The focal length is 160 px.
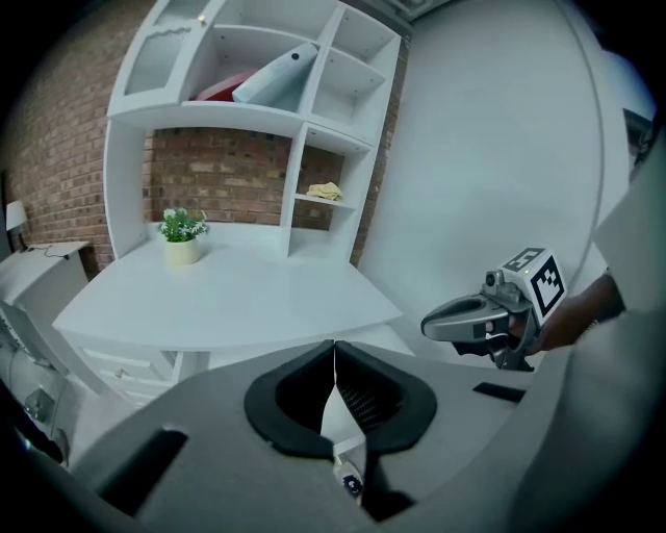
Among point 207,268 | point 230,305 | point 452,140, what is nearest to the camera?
point 230,305

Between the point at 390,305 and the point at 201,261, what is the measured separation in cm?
66.9

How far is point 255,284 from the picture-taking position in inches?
17.19

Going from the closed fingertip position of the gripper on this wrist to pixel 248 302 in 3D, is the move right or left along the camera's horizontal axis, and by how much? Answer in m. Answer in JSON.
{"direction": "left", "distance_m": 0.220}

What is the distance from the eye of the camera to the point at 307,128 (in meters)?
0.432

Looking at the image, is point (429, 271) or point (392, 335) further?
point (429, 271)

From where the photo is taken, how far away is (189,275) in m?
0.388

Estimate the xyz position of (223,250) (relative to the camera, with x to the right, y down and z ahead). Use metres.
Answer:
(-0.451, -0.055, 0.578)

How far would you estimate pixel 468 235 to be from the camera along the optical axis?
506 millimetres

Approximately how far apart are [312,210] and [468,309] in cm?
84.4

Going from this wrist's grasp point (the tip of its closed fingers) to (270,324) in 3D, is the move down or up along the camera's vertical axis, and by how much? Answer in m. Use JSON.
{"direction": "down", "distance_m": 0.082}

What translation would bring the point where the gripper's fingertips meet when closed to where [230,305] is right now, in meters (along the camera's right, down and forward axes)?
(-0.255, 0.049, 0.230)

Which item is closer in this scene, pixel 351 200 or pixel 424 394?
pixel 424 394

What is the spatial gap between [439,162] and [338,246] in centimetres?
64.8

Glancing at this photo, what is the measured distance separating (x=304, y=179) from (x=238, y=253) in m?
0.505

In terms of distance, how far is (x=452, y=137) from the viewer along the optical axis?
50.1 cm

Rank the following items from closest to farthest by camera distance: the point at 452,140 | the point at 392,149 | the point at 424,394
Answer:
the point at 424,394 < the point at 452,140 < the point at 392,149

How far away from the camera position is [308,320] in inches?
14.27

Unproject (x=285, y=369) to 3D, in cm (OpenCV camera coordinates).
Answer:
(-2.1, 4.7, 6.1)

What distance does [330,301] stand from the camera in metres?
0.447

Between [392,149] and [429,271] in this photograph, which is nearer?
[429,271]

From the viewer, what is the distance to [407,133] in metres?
0.727

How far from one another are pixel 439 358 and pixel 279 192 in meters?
1.135

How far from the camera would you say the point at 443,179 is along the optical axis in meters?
0.584

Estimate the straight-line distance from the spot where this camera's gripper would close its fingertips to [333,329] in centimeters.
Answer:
26.2

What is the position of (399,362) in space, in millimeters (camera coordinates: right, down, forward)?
(33, 49, 67)

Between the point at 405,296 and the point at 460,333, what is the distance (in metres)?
0.717
